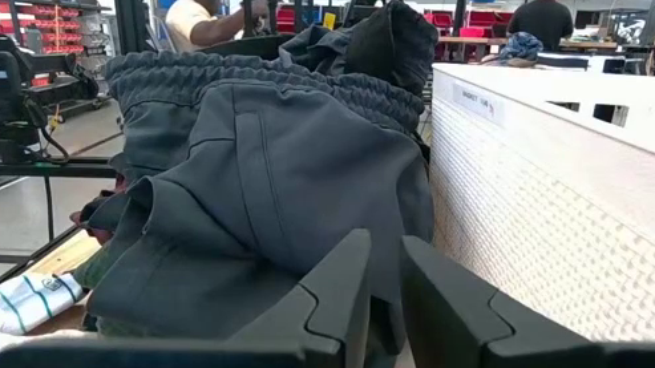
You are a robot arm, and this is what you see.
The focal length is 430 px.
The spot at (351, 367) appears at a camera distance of 7.1 centimeters.
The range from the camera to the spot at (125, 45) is 70.3 centimeters.
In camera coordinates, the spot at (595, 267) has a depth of 17.4 centimeters.
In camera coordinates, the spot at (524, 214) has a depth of 24.0 centimeters.
